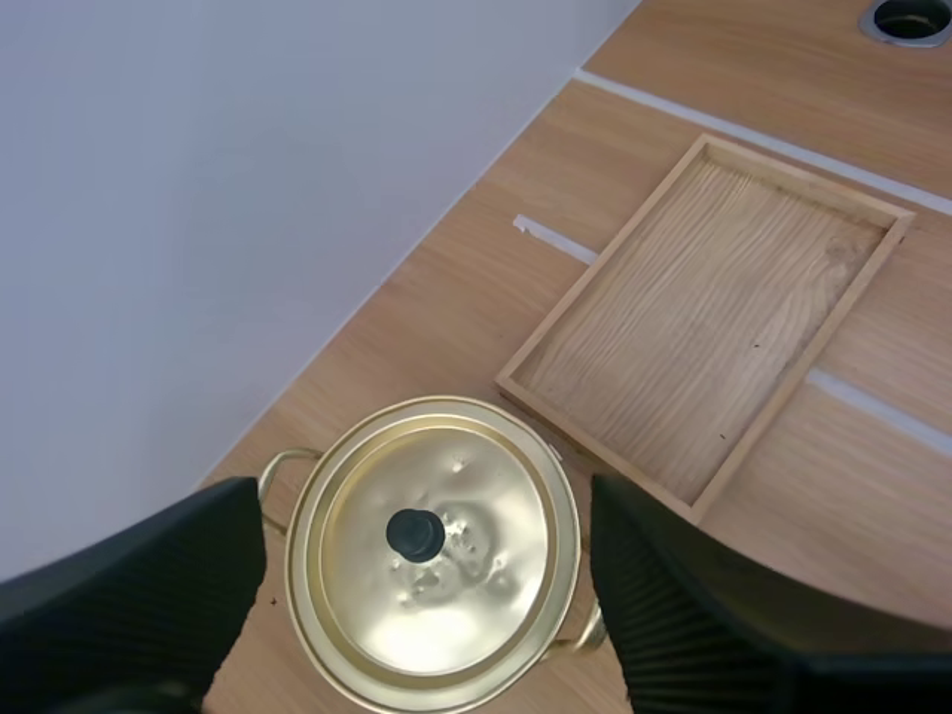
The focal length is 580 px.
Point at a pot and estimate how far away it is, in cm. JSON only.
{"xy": [304, 573], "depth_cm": 32.9}
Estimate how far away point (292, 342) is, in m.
0.45
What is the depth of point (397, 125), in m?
0.41
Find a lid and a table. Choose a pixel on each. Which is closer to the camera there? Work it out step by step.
Lid: pixel (476, 573), depth ≈ 30.6 cm
Table: pixel (878, 446), depth ≈ 35.3 cm
Comparison: 30.6 < 35.3
Closer: lid
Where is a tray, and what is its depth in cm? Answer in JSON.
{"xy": [714, 319], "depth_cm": 40.4}
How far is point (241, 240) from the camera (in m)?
0.36
